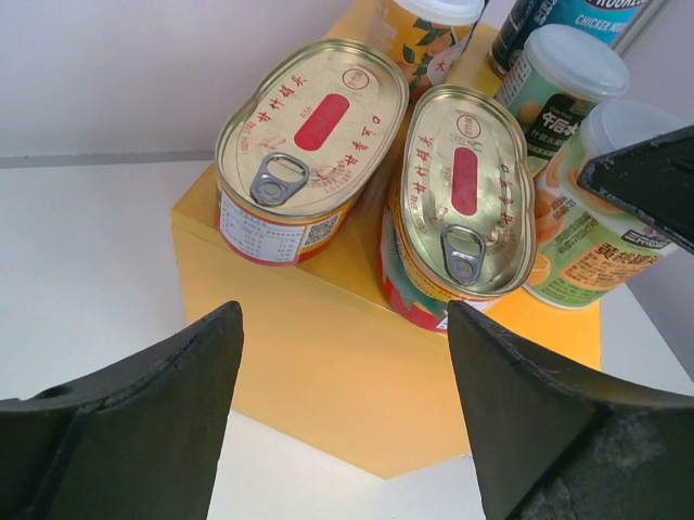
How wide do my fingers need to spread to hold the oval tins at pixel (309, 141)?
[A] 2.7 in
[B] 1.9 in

[A]

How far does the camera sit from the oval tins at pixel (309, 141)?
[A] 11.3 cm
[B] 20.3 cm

[B]

